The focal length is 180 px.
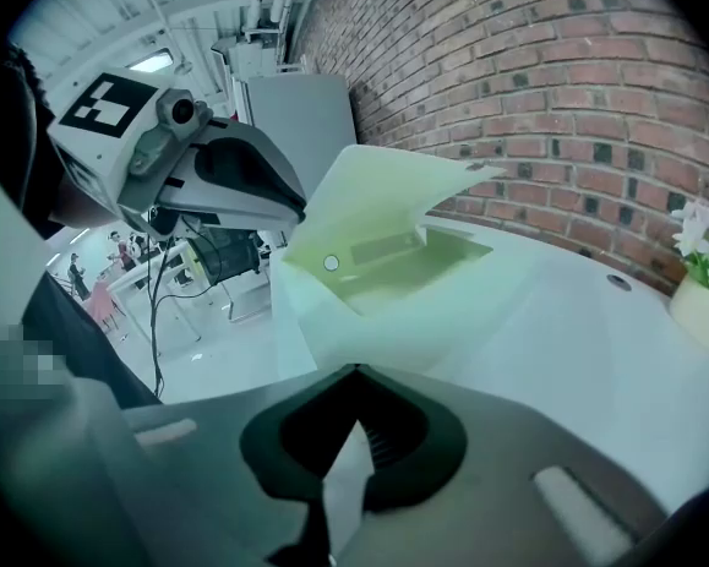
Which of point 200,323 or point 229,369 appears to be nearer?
point 229,369

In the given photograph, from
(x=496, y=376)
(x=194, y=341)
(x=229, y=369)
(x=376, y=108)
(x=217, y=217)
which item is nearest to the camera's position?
(x=217, y=217)

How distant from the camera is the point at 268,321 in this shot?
1491mm

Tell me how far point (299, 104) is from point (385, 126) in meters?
0.42

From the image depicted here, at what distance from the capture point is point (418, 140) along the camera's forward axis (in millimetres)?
580

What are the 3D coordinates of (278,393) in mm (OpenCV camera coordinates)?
(-33, 48, 71)

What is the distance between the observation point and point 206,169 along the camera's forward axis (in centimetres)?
9.5

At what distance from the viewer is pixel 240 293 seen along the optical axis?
1988 mm

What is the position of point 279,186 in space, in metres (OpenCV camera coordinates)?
(-0.055, -0.070, 0.119)

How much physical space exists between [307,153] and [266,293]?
152.6 centimetres

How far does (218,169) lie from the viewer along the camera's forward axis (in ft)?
0.35

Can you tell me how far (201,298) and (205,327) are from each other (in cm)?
78.3

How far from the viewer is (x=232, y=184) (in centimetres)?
10.1

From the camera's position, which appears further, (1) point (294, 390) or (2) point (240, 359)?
(2) point (240, 359)

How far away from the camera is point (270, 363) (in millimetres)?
1131

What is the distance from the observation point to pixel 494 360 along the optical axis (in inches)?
6.09

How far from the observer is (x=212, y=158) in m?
0.10

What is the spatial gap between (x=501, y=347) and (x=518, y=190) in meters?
0.47

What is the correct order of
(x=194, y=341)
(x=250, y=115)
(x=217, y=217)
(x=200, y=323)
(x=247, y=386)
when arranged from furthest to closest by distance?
1. (x=200, y=323)
2. (x=194, y=341)
3. (x=247, y=386)
4. (x=250, y=115)
5. (x=217, y=217)

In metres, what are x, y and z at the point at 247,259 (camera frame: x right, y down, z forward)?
(-0.993, -0.221, 1.569)

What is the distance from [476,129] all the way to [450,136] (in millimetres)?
103

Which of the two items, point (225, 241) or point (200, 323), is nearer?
point (225, 241)
